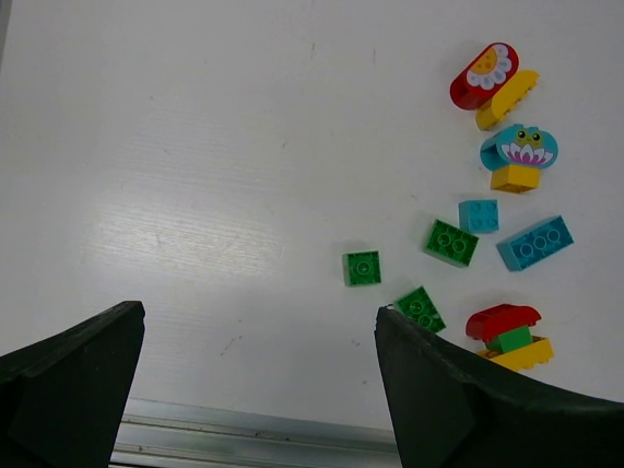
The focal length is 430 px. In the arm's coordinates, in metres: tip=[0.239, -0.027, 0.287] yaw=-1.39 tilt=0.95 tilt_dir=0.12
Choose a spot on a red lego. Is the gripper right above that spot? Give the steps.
Red lego: at (494, 322)
Where the gripper would land: (247, 302)
Gap right in the picture ~ 0.238 m
Gap up in the picture ~ -0.018 m
Picture right, in the arm's axes = (cos(yaw), sin(yaw)) = (cos(-1.39), sin(-1.39)) = (0.180, -0.984)
Picture up, in the arm's axes = (-sin(yaw), cos(yaw)) = (0.984, 0.180)
Move = gap right * picture right + gap up * picture up = 0.238 * (0.180, -0.984) + (-0.018) * (0.984, 0.180) = (0.025, -0.237) m
Target = tip + move = (0.239, -0.027) + (0.025, -0.237) = (0.264, -0.264) m
Distance to move = sqrt(0.025**2 + (-0.237)**2) = 0.238 m
Lined up (within 0.02 m)? 0.238 >= 0.02, so no
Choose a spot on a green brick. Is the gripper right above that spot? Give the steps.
Green brick: at (452, 245)
Where the gripper would land: (247, 302)
Gap right in the picture ~ 0.201 m
Gap up in the picture ~ 0.057 m
Picture right, in the arm's axes = (cos(yaw), sin(yaw)) = (cos(-1.39), sin(-1.39)) = (0.180, -0.984)
Picture up, in the arm's axes = (-sin(yaw), cos(yaw)) = (0.984, 0.180)
Move = gap right * picture right + gap up * picture up = 0.201 * (0.180, -0.984) + 0.057 * (0.984, 0.180) = (0.092, -0.188) m
Target = tip + move = (0.239, -0.027) + (0.092, -0.188) = (0.331, -0.215) m
Distance to move = sqrt(0.092**2 + (-0.188)**2) = 0.209 m
Lined up (within 0.02 m)? 0.209 >= 0.02, so no
